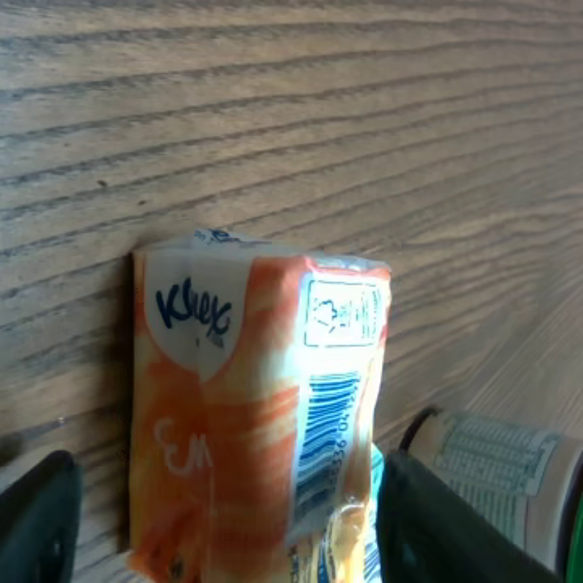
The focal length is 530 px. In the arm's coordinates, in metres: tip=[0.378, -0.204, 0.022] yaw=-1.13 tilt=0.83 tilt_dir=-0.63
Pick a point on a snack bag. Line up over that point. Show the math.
Snack bag: at (261, 313)
Where the gripper would land: (216, 478)
Gap right in the image ≈ -0.002 m
Gap up in the image ≈ 0.032 m
Image right, in the arm's axes = (cos(yaw), sin(yaw)) = (cos(-1.13), sin(-1.13)) = (0.427, -0.904)
Image up, in the arm's axes = (-sin(yaw), cos(yaw)) = (0.904, 0.427)
Move = gap right · image right + gap up · image up = -0.002 · (0.427, -0.904) + 0.032 · (0.904, 0.427) = (0.028, 0.015) m
Goal = tip + move = (0.378, -0.204) + (0.028, 0.015) = (0.406, -0.189) m
Length of the move = √(0.028² + 0.015²) = 0.032 m
Lined up to begin with (within 0.02 m)? 0.032 ≥ 0.02, so no
